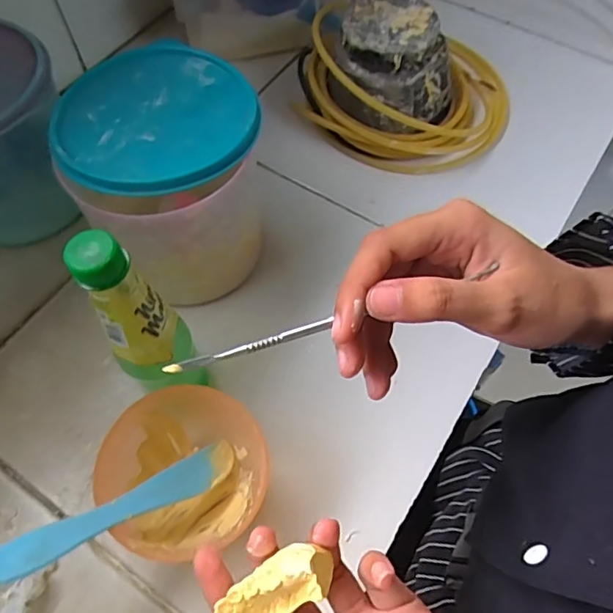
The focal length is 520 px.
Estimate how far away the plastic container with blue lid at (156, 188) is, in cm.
47.5
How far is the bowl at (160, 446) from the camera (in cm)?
40.8
